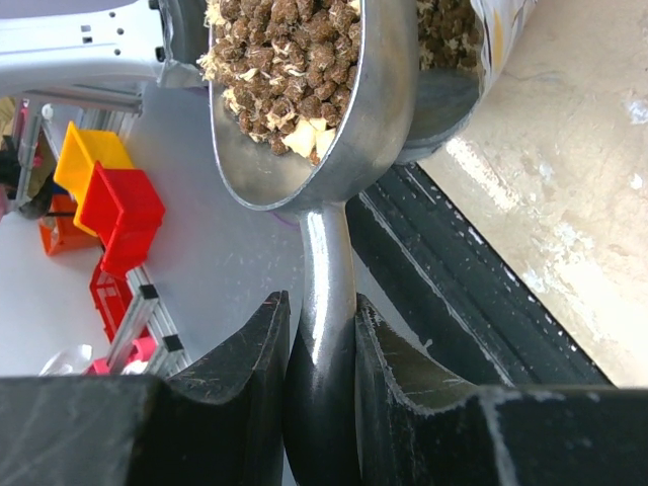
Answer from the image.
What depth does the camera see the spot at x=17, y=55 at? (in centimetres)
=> 38.7 cm
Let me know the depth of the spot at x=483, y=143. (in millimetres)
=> 372 mm
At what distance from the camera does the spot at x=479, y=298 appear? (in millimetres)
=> 382 mm
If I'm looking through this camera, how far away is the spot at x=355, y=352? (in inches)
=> 4.6 in
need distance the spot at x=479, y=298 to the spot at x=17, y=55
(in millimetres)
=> 459 mm
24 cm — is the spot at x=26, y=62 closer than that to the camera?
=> no
